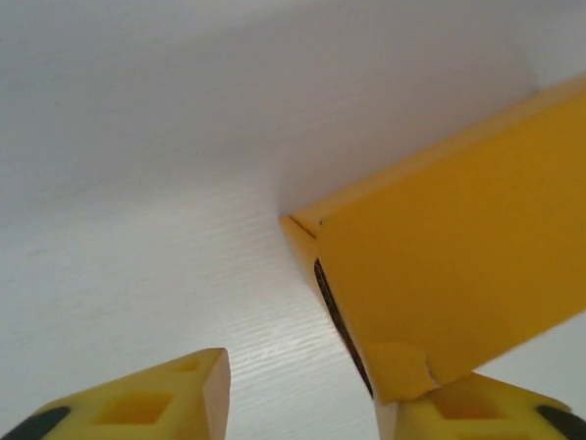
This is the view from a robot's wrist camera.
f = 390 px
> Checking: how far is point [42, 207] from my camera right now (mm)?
170 mm
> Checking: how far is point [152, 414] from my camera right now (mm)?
71 mm
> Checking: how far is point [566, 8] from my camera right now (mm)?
197 mm
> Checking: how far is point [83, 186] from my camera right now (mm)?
172 mm
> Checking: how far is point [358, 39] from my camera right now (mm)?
182 mm
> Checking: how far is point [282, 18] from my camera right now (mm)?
176 mm
